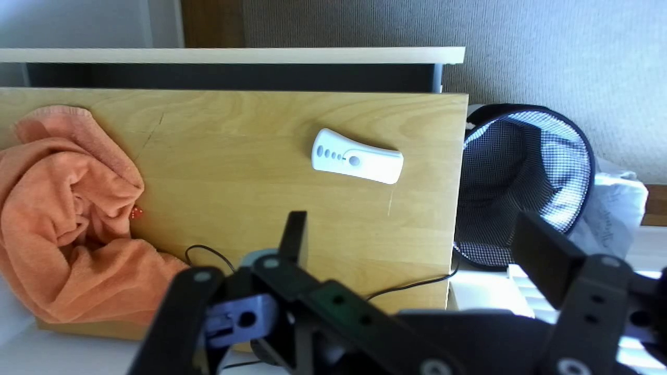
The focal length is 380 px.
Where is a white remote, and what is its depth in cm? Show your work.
Pixel: (360, 159)
Endpoints: (312, 147), (402, 165)
Size in the image = √((402 − 312)² + (165 − 147)²) = 92 px
Actual size ≈ 13.2 cm
Depth = focal length × actual size / size in the image = 380 × 13.2 / 92 = 54.5 cm
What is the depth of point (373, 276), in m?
0.647
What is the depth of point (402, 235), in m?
0.611
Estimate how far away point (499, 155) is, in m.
1.058
